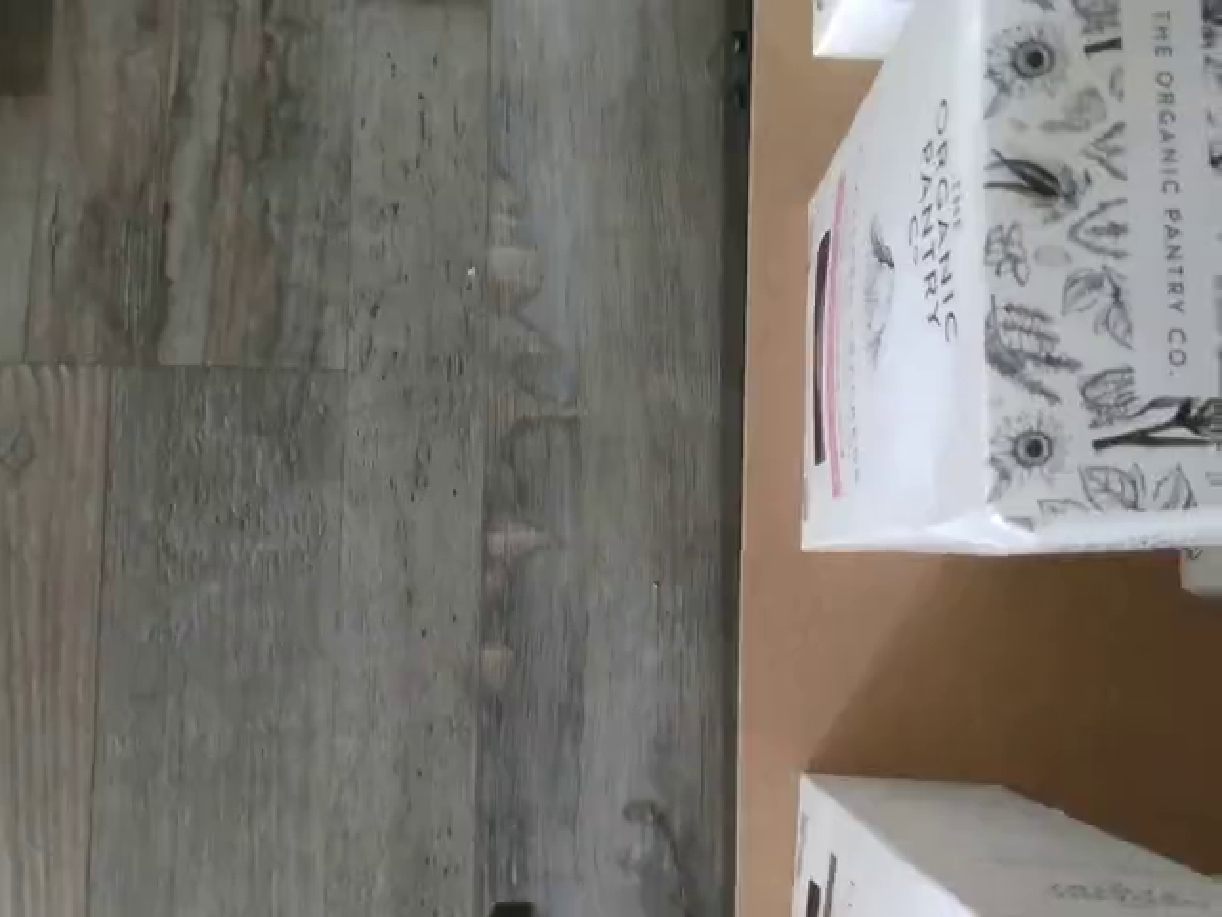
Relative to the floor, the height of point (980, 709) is 73 mm.
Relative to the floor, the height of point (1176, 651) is 77 mm.
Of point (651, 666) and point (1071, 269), point (1071, 269) is higher.
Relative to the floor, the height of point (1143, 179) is 256 mm.
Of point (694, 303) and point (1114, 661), point (694, 303) is lower.
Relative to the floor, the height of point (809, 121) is 70 mm.
